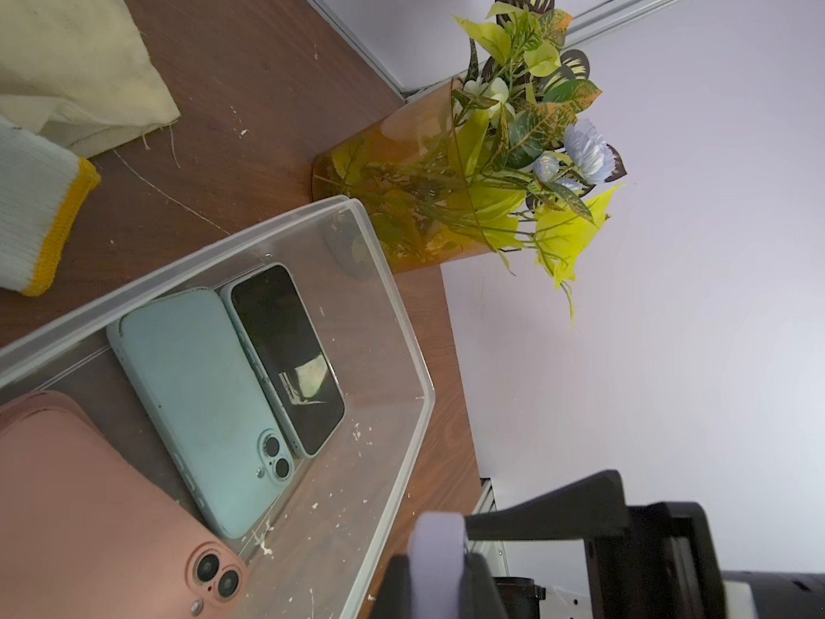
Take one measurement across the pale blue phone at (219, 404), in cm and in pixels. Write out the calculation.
True span ≈ 7.0 cm
Edges: (161, 436), (259, 383)
Apparent span = √((259 − 161)² + (436 − 383)²) = 111 px
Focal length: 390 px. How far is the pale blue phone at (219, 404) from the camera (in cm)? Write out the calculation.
Depth = focal length × true span / apparent span = 390 × 7.0 / 111 = 24.6 cm
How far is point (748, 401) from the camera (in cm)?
60.8
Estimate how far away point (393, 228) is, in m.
0.42
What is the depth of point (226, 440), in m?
0.26
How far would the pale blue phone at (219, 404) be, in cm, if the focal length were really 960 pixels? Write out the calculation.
Depth = focal length × true span / apparent span = 960 × 7.0 / 111 = 60.5 cm
